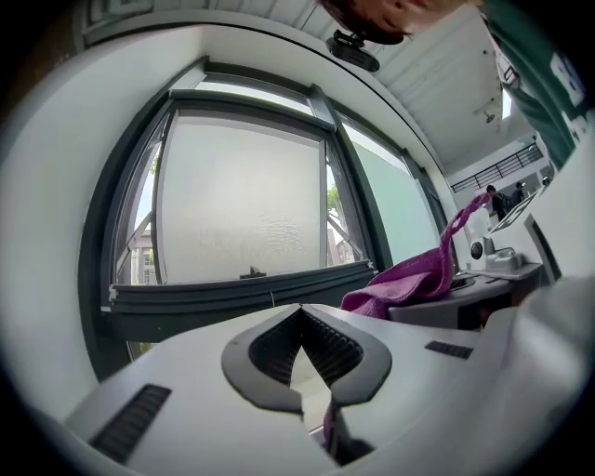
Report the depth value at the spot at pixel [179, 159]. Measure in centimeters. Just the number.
43.0

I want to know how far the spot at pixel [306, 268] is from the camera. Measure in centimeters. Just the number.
68.7

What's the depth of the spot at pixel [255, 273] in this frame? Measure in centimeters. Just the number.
57.6

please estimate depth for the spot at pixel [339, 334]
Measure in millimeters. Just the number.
65

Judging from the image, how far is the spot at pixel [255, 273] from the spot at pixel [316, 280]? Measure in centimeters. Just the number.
31.6

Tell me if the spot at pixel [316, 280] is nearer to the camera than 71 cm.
yes

